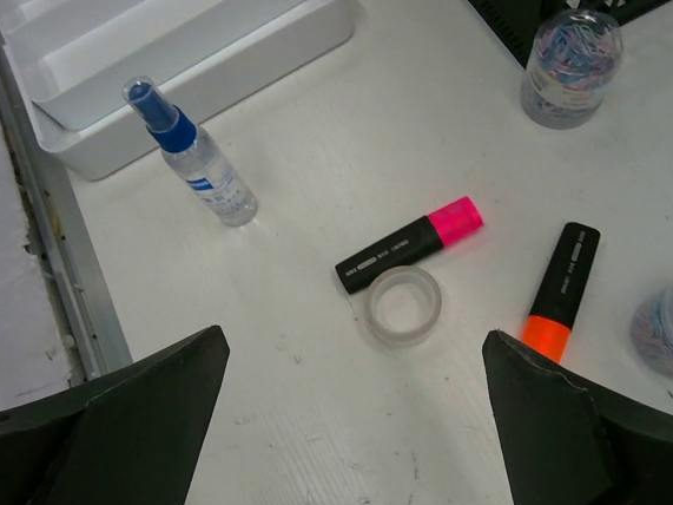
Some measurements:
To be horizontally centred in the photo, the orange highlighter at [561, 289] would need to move left.
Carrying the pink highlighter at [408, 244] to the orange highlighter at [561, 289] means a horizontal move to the right in the frame.
